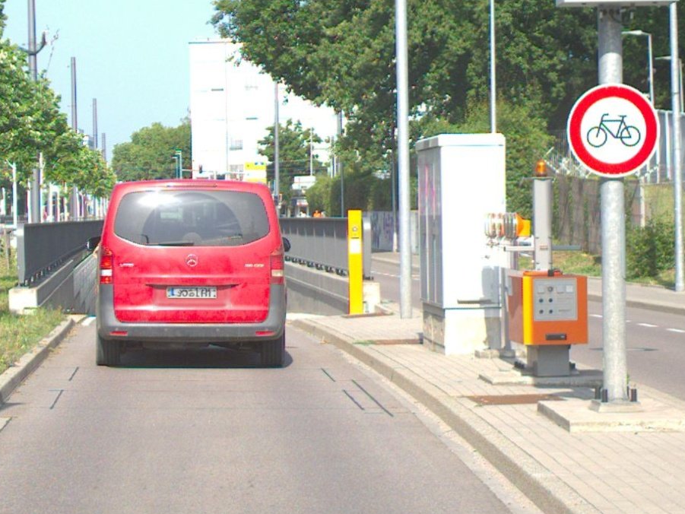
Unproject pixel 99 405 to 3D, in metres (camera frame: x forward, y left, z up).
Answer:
(20.12, 1.88, -1.15)

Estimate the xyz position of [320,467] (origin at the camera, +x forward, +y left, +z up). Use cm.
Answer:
(1550, 13, -124)

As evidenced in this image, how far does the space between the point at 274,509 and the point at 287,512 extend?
364mm

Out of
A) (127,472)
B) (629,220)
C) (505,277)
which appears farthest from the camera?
(629,220)

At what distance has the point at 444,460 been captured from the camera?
16.0 meters

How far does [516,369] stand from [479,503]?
30.7 ft

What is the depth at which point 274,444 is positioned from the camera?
1698 cm

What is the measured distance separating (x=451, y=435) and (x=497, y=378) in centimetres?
418

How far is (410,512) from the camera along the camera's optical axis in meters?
13.2

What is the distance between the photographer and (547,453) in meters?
15.2

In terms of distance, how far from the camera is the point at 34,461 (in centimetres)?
1557

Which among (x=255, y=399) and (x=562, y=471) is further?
(x=255, y=399)

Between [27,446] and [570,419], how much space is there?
3541 mm

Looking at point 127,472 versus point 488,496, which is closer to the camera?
point 488,496

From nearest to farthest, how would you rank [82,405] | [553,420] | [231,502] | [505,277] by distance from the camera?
[231,502] < [553,420] < [82,405] < [505,277]

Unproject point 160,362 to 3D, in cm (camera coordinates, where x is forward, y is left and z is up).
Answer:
(2599, 181, -104)

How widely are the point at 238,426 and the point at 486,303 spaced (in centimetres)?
774

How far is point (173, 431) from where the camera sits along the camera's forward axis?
17.8 metres

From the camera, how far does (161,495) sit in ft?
45.5

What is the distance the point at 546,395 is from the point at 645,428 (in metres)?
3.54

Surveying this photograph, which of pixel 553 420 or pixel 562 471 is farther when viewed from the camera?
pixel 553 420

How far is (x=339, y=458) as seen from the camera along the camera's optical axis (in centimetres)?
1611

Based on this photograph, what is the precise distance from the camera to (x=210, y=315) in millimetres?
24459
